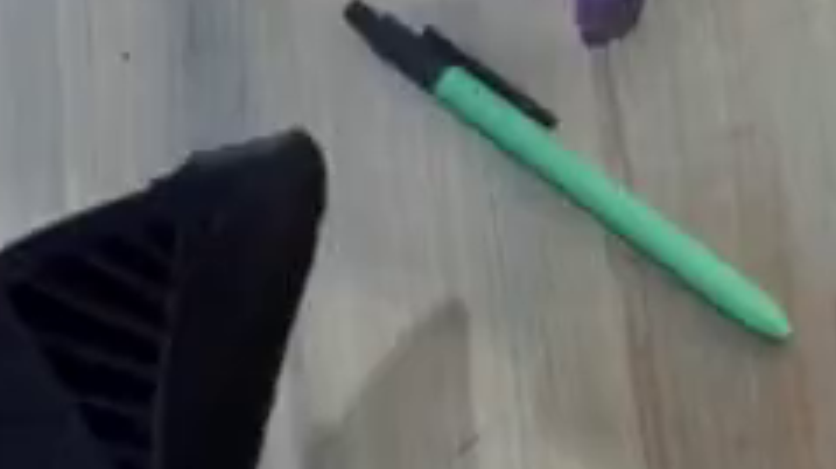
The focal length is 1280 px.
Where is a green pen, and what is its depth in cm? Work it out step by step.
Pixel: (424, 57)
Edge pixels: (355, 5), (788, 325)
Apparent size = sqrt((788 - 355)^2 + (325 - 5)^2) = 538 px
Physical size: about 14.4 cm
Distance = focal length * physical size / apparent size = 1280 * 14.4 / 538 = 34.3 cm
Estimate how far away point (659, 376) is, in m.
0.334
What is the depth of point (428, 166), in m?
0.346
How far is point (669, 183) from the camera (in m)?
0.345
